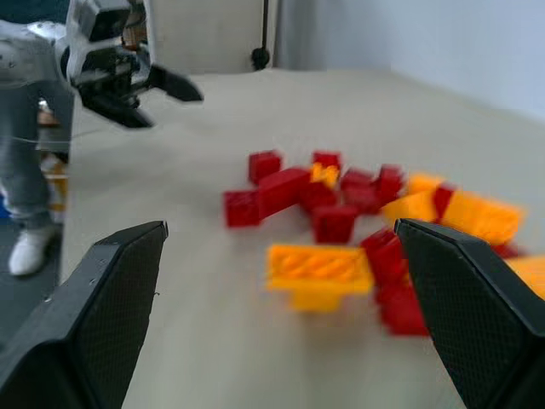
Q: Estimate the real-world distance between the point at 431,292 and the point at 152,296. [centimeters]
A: roughly 7.2 cm
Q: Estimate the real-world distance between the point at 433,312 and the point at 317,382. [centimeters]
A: roughly 12.8 cm
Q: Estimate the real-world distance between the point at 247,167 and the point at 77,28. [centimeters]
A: roughly 20.6 cm
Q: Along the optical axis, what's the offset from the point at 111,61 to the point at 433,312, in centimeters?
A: Looks like -22.9 cm.
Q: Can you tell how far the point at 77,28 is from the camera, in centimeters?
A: It's 28.5 cm away.
